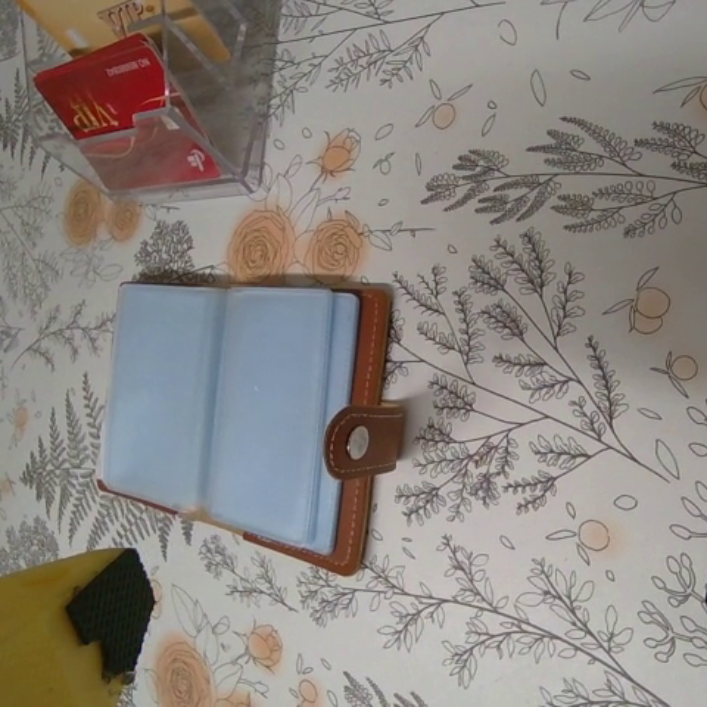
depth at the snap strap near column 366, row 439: 0.181m
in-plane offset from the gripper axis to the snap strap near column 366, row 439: left 0.019m, down 0.029m
